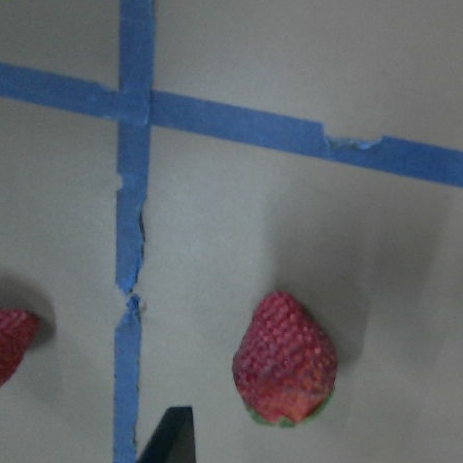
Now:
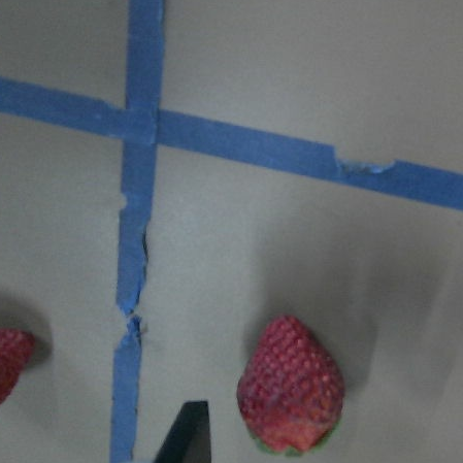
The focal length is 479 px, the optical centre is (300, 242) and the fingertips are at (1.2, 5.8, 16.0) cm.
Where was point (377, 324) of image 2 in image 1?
[370, 299]
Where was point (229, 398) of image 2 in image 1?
[226, 373]
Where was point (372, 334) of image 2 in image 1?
[365, 309]
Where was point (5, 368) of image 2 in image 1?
[10, 346]
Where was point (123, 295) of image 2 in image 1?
[122, 274]
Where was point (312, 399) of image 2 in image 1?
[305, 371]
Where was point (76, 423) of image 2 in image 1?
[80, 400]
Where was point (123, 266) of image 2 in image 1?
[121, 246]
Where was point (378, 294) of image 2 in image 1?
[370, 269]
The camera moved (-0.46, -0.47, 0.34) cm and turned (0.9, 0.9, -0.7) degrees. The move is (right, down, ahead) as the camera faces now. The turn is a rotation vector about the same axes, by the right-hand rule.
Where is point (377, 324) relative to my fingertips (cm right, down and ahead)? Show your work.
Same point in image 1: (370, 299)
Lens distortion: small
Without the rotation = (370, 299) rotated by (-0.9, -0.9, 0.7) degrees = (362, 307)
Disparity in y = 307 - 324 = -17 px
Pixels from centre = 307 - 242 = 65 px
Depth = (focal length * move down - pixels from centre * move ahead) / disparity = (479 * (-0.47) - 65 * 0.34) / (-17) = (-225.13 - 22.1) / (-17) = -247.23 / (-17) = 14.5 cm
Right of the camera = (x - centre x) * depth / focal length = (377 - 300) * 14.5 / 479 = 2.3 cm
Down from the camera = (y - centre y) * depth / focal length = (324 - 242) * 14.5 / 479 = 2.5 cm
From the fingertips = (right, down, depth) - fingertips = (2.3, 2.5, 14.5) - (1.2, 5.8, 16.0) = (1.1, -3.3, -1.5) cm
Would closing now pinch that exact spot? no
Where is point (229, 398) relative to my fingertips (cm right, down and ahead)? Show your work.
Same point in image 1: (226, 373)
Lens distortion: small
Without the rotation = (226, 373) rotated by (-0.9, -0.9, 0.7) degrees = (216, 381)
Disparity in y = 381 - 398 = -17 px
Pixels from centre = 381 - 242 = 139 px
Depth = (focal length * move down - pixels from centre * move ahead) / disparity = (479 * (-0.47) - 139 * 0.34) / (-17) = (-225.13 - 47.26) / (-17) = -272.39 / (-17) = 16.0 cm
Right of the camera = (x - centre x) * depth / focal length = (229 - 300) * 16.0 / 479 = -2.4 cm
Down from the camera = (y - centre y) * depth / focal length = (398 - 242) * 16.0 / 479 = 5.2 cm
From the fingertips = (right, down, depth) - fingertips = (-2.4, 5.2, 16.0) - (1.2, 5.8, 16.0) = (-3.6, -0.6, 0.0) cm
Would closing now pinch that exact spot? maybe
